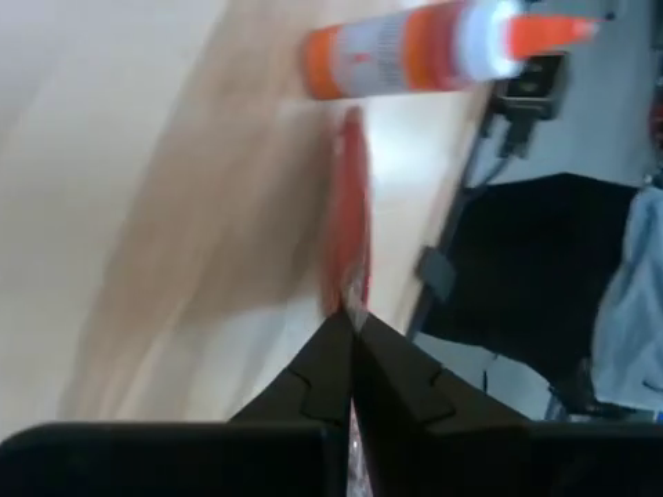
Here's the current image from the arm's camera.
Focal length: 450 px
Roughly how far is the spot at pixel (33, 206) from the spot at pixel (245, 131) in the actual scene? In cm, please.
around 9 cm
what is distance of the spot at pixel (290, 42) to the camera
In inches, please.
around 8 in
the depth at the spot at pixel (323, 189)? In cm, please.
around 25 cm
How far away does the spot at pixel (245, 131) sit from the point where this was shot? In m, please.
around 0.20 m
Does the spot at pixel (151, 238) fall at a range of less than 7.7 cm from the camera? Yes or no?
no
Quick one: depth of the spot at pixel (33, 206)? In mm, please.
around 145 mm
